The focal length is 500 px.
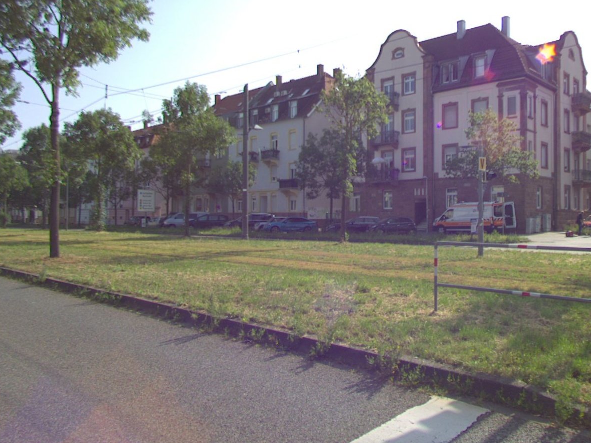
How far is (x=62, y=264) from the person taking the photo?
13.1m

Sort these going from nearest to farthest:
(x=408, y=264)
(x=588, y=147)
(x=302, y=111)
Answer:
(x=408, y=264) < (x=588, y=147) < (x=302, y=111)

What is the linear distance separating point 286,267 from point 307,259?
2.50 metres

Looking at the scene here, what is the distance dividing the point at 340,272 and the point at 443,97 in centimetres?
3461

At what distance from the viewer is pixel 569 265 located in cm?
1177

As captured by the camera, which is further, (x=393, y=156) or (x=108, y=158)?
(x=393, y=156)

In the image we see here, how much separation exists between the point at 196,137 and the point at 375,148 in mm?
21419

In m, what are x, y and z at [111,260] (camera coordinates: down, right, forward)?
(1.04, -5.06, 14.73)

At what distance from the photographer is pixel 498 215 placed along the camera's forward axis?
34221 mm

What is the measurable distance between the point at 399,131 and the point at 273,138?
62.9ft

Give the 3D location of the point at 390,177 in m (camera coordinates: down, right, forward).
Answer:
(-3.85, 8.64, 44.11)

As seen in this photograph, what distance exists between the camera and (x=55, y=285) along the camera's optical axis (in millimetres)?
10548

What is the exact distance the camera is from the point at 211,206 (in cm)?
6765

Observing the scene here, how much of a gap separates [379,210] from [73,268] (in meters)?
36.2

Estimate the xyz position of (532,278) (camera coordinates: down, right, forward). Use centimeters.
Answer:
(113, 482, 965)

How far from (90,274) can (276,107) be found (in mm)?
49675

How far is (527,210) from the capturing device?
36080mm

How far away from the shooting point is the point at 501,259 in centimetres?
1337

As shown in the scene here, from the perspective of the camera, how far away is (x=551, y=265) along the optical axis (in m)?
12.0

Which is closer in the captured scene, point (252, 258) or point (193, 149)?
point (252, 258)

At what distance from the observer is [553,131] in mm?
39525

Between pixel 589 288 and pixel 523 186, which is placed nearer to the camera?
pixel 589 288

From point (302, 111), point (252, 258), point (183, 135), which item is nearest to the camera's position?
point (252, 258)
